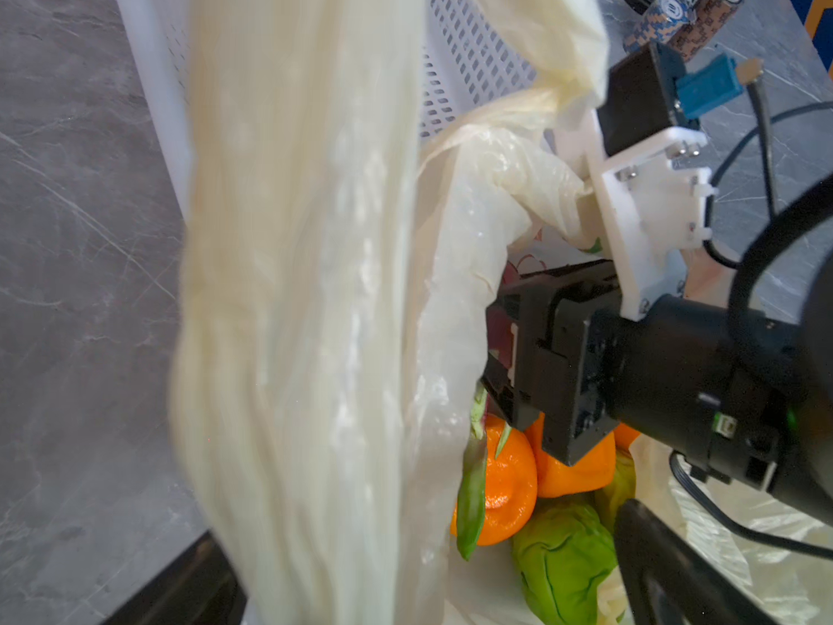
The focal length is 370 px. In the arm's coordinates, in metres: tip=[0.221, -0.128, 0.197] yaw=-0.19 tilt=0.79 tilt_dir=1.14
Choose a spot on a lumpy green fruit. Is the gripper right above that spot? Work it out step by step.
Lumpy green fruit: pixel (563, 565)
Spot straight below the gripper: (374, 466)
Error right in the image ≈ 0.111 m
Error up in the image ≈ -0.051 m
Image right, in the arm's axes = (cos(yaw), sin(yaw)) = (cos(-0.19), sin(-0.19)) = (0.982, -0.189)
Image up, in the arm's axes = (-sin(yaw), cos(yaw)) = (0.189, 0.982)
Move = error right * image right + error up * image up = 0.111 * (0.982, -0.189) + (-0.051) * (0.189, 0.982) = (0.099, -0.071) m
Target = tip + move = (0.221, -0.128) + (0.099, -0.071) = (0.320, -0.199) m
Length of the move = sqrt(0.099^2 + (-0.071)^2) = 0.122 m
Lined up (within 0.02 m)? 0.122 >= 0.02, so no
